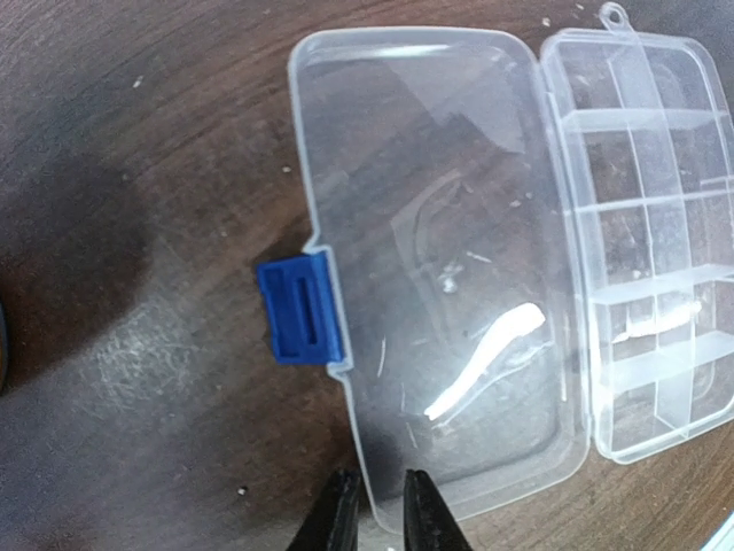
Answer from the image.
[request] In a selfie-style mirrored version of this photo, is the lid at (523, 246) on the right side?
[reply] No.
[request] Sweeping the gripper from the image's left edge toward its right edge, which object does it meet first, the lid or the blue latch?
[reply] The blue latch.
